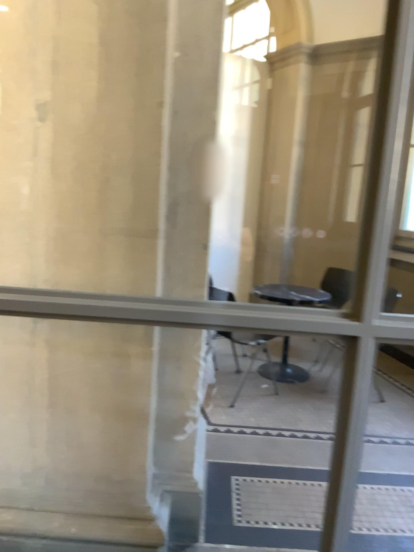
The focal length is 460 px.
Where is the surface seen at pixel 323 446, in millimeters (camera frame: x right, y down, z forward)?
(707, 1053, 2844)

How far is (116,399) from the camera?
1.78 meters

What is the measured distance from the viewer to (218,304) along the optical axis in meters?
1.32

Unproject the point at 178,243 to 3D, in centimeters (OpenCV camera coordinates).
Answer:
(-12, -12, 187)

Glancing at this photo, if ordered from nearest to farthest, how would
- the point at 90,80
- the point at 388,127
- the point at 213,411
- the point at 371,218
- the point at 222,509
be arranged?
the point at 388,127
the point at 371,218
the point at 90,80
the point at 222,509
the point at 213,411

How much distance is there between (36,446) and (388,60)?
5.82 feet

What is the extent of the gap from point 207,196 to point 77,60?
2.20 ft

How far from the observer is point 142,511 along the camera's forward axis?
1.81m

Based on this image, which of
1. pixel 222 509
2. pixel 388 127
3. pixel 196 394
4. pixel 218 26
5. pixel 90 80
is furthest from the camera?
pixel 222 509

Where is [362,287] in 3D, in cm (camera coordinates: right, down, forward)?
(43, 3, 129)

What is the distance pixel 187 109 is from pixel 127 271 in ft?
2.17

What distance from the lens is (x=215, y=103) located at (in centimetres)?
177

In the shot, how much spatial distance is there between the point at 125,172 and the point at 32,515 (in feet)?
4.49

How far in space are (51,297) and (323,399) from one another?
2.71 metres

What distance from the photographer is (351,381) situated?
4.24 feet

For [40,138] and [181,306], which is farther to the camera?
[40,138]

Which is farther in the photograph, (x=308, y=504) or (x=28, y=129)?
(x=308, y=504)

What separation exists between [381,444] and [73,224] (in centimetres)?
235

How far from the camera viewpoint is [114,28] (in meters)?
1.55

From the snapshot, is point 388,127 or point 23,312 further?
point 23,312

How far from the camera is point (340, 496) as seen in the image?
4.44 feet

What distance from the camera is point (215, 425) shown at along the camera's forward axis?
3.04 meters

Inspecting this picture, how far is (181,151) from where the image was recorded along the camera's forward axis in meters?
1.80
